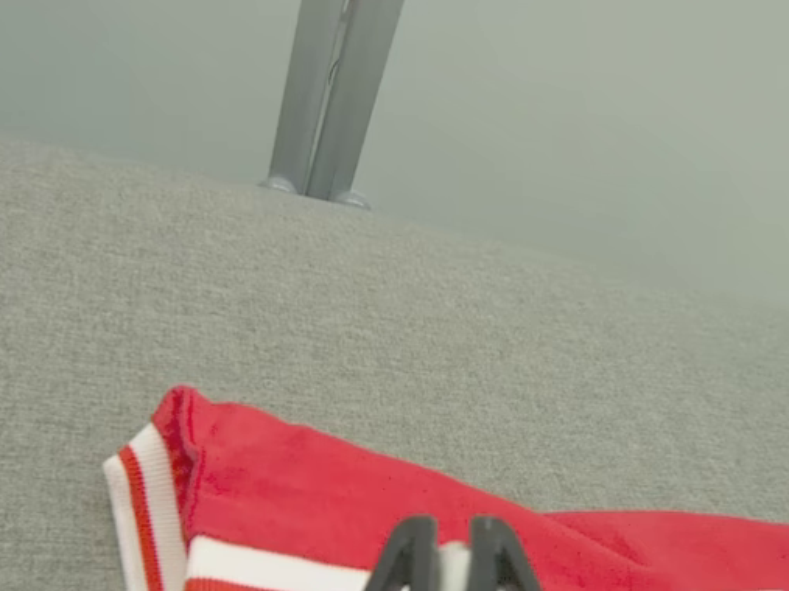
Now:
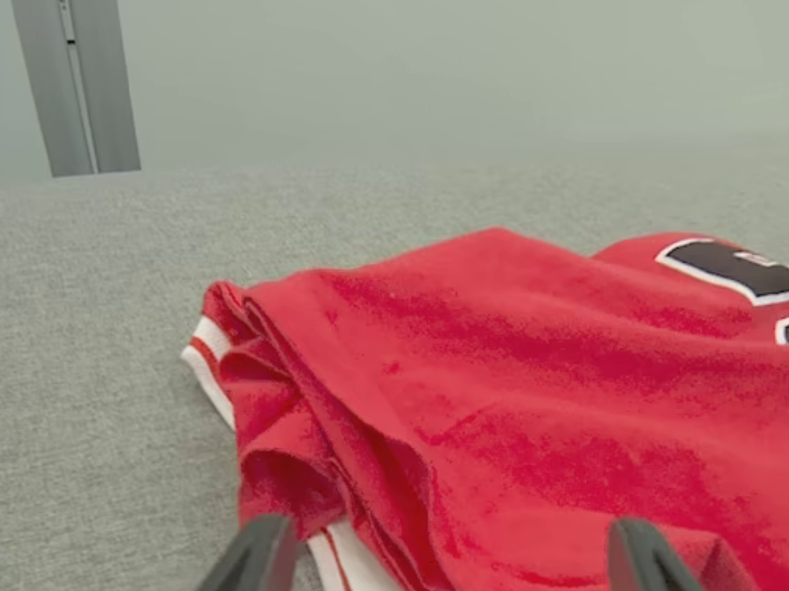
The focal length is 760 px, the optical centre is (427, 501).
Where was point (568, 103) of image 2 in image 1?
[760, 236]
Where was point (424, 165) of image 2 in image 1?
[692, 302]
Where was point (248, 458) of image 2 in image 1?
moved
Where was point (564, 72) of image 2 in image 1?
[768, 207]
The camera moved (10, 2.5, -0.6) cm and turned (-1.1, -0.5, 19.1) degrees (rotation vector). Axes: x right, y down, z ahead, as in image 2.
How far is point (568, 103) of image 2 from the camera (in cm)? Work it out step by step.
Match in image 1: (760, 236)
Lens distortion: small
Corrected for the turn = (760, 236) rotated by (1.1, 0.5, -19.1) degrees = (662, 122)
Disparity in x = 662 - 568 = 94 px
Pixels from centre = 662 - 427 = 235 px
Depth = (focal length * move right - pixels from centre * move ahead) / disparity = (760 * 10 - 235 * (-0.6)) / 94 = (7600 - (-141)) / 94 = 7741 / 94 = 82.4 cm
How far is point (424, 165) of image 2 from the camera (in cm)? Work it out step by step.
Match in image 1: (692, 302)
Lens distortion: small
Corrected for the turn = (692, 302) rotated by (1.1, 0.5, -19.1) degrees = (618, 208)
Disparity in x = 618 - 424 = 194 px
Pixels from centre = 618 - 427 = 191 px
Depth = (focal length * move right - pixels from centre * move ahead) / disparity = (760 * 10 - 191 * (-0.6)) / 194 = (7600 - (-114.6)) / 194 = 7714.6 / 194 = 39.8 cm
